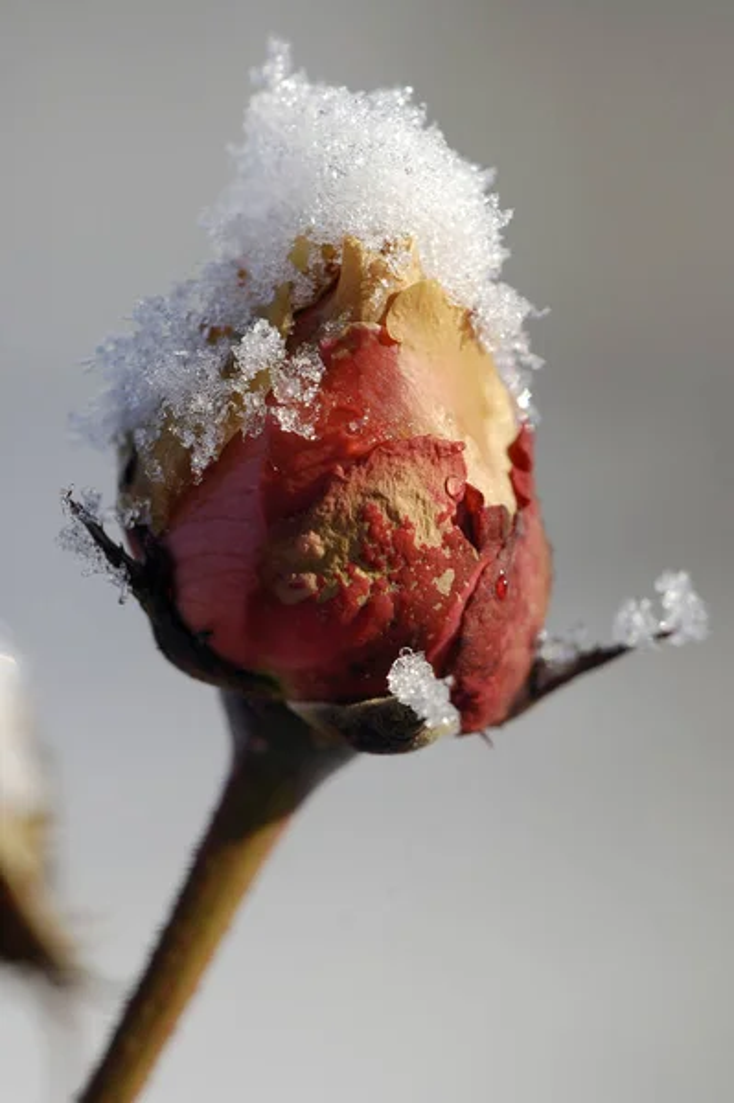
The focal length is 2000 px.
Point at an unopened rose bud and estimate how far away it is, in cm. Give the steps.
Location: (344, 416)
Endpoints: (284, 57), (367, 697)
Size in the image = √((367 - 284)² + (697 - 57)²) = 645 px
Physical size ≈ 3.4 cm
Depth = focal length · physical size / size in the image = 2000 · 3.4 / 645 = 10.5 cm
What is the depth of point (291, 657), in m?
0.106
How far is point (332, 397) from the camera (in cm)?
10.3
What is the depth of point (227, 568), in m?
0.104
